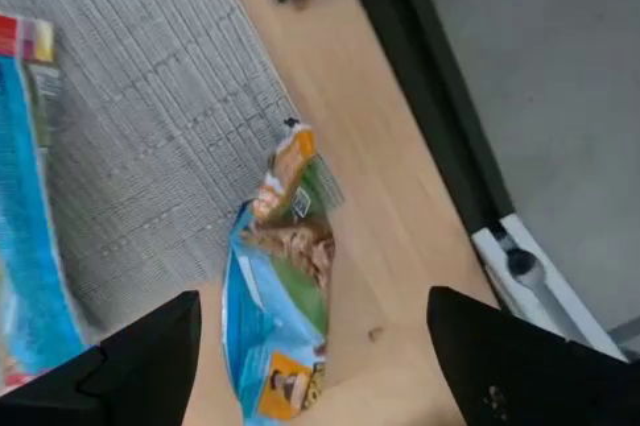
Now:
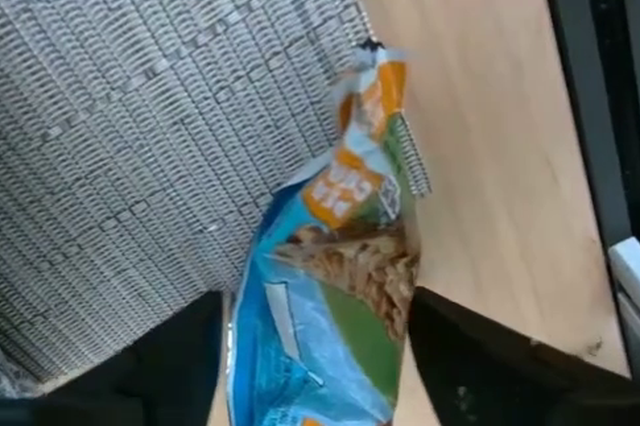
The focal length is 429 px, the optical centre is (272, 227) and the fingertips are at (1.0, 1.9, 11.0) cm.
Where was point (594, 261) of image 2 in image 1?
[464, 245]
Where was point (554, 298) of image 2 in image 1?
[441, 270]
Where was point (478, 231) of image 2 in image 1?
[381, 227]
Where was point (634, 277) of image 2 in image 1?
[487, 254]
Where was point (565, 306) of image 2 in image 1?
[449, 275]
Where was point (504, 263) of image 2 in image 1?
[402, 247]
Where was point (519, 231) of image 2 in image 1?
[408, 226]
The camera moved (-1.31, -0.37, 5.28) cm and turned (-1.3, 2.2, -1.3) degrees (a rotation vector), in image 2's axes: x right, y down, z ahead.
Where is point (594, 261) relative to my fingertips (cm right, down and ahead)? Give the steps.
In image 1: (464, 245)
Lens distortion: small
Without the rotation = (464, 245) rotated by (1.3, -2.2, 1.3) degrees = (444, 239)
Disparity in x = 444 - 594 = -150 px
Pixels from centre = 444 - 272 = 172 px
Depth = (focal length * move right - pixels from centre * move ahead) / disparity = (429 * (-1.31) - 172 * 5.28) / (-150) = (-561.99 - 908.16) / (-150) = -1470.15 / (-150) = 9.8 cm
Right of the camera = (x - centre x) * depth / focal length = (594 - 272) * 9.8 / 429 = 7.4 cm
Down from the camera = (y - centre y) * depth / focal length = (261 - 227) * 9.8 / 429 = 0.8 cm
Offset = (right, down, depth) - fingertips = (7.4, 0.8, 9.8) - (1.0, 1.9, 11.0) = (6.4, -1.1, -1.2) cm
Between the fingers? no
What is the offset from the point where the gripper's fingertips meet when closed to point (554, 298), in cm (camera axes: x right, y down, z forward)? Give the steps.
In image 1: (441, 270)
Lens distortion: small
Without the rotation = (441, 270) rotated by (1.3, -2.2, 1.3) degrees = (421, 263)
Disparity in x = 421 - 554 = -133 px
Pixels from centre = 421 - 272 = 149 px
Depth = (focal length * move right - pixels from centre * move ahead) / disparity = (429 * (-1.31) - 149 * 5.28) / (-133) = (-561.99 - 786.72) / (-133) = -1348.71 / (-133) = 10.1 cm
Right of the camera = (x - centre x) * depth / focal length = (554 - 272) * 10.1 / 429 = 6.6 cm
Down from the camera = (y - centre y) * depth / focal length = (298 - 227) * 10.1 / 429 = 1.7 cm
Offset = (right, down, depth) - fingertips = (6.6, 1.7, 10.1) - (1.0, 1.9, 11.0) = (5.6, -0.2, -0.9) cm
Between the fingers? no
